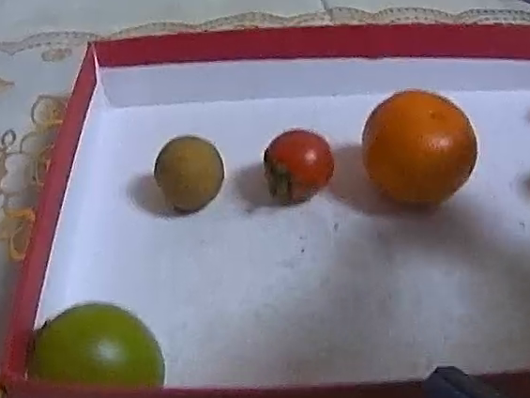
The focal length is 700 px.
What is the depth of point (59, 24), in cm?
40.9
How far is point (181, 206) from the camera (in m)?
0.258
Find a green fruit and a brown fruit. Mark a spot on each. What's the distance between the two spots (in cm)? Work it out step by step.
Green fruit: at (97, 348), depth ≈ 17.8 cm
Brown fruit: at (188, 173), depth ≈ 25.2 cm
Difference across the image ≈ 5.4 cm
Depth difference = 25.2 - 17.8 = 7.4 cm
Total distance = sqrt(difference across the image^2 + depth difference^2) = sqrt(5.4^2 + 7.4^2) = 9.2 cm
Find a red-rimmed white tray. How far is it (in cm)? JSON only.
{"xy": [46, 208], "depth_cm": 22.6}
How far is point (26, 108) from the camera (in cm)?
33.2
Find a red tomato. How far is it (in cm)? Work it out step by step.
Position in the image: (297, 165)
Opposite edges: (289, 131), (308, 199)
Size in the image = sqrt((308 - 289)^2 + (199 - 131)^2) = 71 px
Physical size ≈ 2.6 cm
Depth = focal length * physical size / size in the image = 700 * 2.6 / 71 = 25.6 cm
